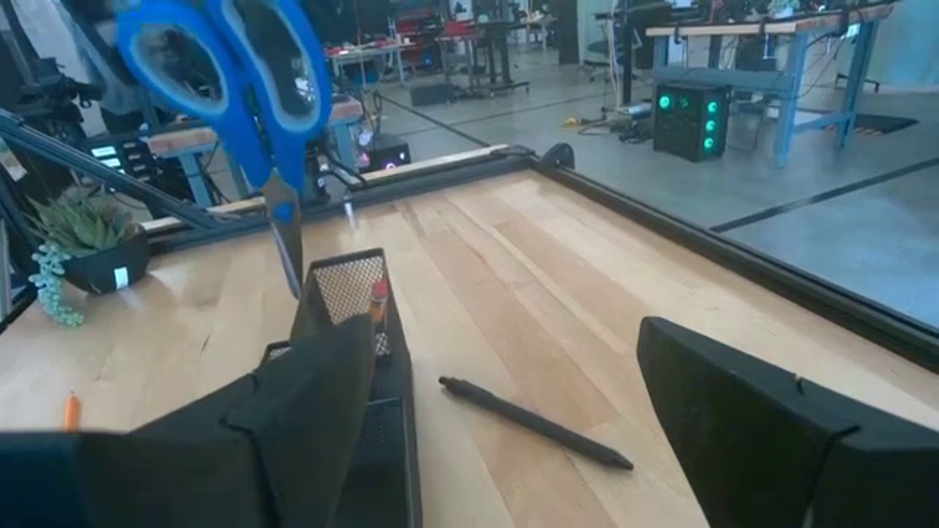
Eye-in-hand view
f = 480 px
Along the direction of approach, how far does the black pen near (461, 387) lie ahead of the tips? Around 19.7 centimeters forward.
how about the black pen, up or down from the tool axis in the gripper cam? Down, as the camera sees it.
how much further does the gripper need to advance to be level with the scissors 12.1 centimeters from the fingertips.
Before approaching the scissors, how far must I move horizontally and vertically to be lined up? Approximately 10.3 centimeters to the left and 7.4 centimeters up.
Estimate how far the black pen sits to the left or right of the gripper tips. Around 1.8 centimeters to the left.
